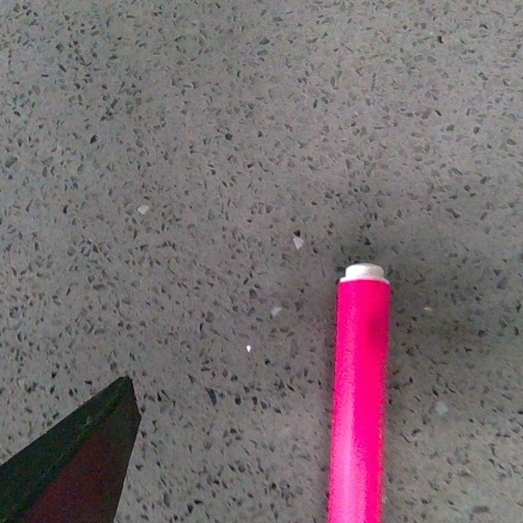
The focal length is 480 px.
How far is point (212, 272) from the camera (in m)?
0.15
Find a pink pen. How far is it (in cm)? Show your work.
Location: (356, 482)
Edges: (333, 414), (383, 416)
Size in the image = sqrt((383 - 333)^2 + (416 - 414)^2) = 50 px
Real size: about 1.4 cm
Depth = focal length * real size / size in the image = 480 * 1.4 / 50 = 13.4 cm
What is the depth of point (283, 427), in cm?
14.2
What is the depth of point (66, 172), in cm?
16.1
